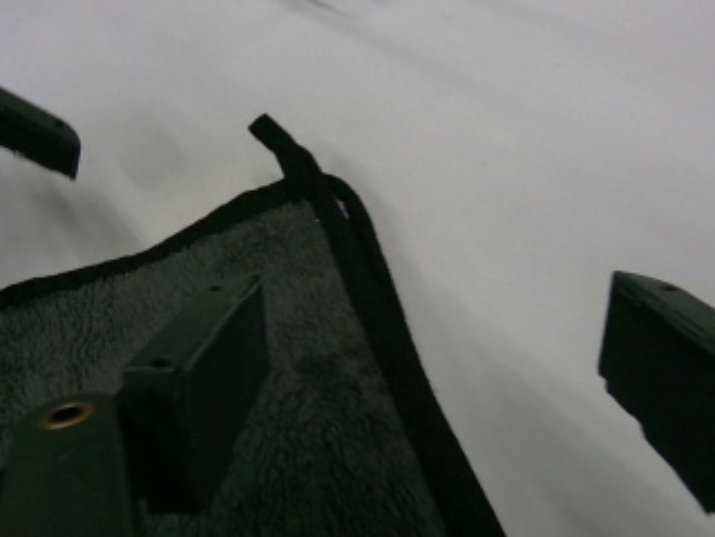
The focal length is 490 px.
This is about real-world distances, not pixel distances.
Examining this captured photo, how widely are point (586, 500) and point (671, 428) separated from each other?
63 millimetres

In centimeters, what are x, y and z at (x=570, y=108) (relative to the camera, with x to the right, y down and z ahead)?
(9.4, -7.1, 20.8)

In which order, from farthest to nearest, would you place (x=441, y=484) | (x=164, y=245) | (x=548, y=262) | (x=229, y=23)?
1. (x=229, y=23)
2. (x=164, y=245)
3. (x=548, y=262)
4. (x=441, y=484)

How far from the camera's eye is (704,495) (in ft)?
0.221

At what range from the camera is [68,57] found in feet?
1.123

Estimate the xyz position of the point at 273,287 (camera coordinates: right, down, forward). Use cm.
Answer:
(-2.8, 0.6, 16.5)

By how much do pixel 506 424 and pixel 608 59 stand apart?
0.181m

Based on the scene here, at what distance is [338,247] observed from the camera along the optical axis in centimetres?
16.8

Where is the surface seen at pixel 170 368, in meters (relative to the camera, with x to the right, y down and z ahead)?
(-0.025, 0.013, 0.067)

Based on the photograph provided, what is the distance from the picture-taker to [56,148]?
21.4cm

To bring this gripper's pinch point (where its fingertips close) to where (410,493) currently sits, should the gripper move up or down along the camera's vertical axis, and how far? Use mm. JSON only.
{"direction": "down", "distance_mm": 49}

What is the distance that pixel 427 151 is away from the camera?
0.696 feet

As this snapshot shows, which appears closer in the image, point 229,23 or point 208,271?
point 208,271

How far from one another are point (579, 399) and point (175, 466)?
116 mm

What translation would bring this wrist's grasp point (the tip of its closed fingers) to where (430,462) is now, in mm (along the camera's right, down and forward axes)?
(2, 43, 11)

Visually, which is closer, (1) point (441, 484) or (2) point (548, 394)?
(1) point (441, 484)

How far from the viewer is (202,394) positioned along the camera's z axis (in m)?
0.071

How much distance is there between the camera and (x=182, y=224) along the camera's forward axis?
22.0cm

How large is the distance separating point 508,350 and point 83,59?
336 mm

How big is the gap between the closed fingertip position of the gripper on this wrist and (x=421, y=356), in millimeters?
53

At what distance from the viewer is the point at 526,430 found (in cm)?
13.8

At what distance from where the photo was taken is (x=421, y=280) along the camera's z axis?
0.576ft

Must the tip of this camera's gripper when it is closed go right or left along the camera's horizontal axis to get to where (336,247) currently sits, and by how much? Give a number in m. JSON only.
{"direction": "left", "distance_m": 0.023}

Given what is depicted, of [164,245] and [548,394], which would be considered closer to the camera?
[548,394]

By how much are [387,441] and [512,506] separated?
0.039m

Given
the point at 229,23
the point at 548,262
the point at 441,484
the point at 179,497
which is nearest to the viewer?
the point at 179,497

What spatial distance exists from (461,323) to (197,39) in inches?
10.37
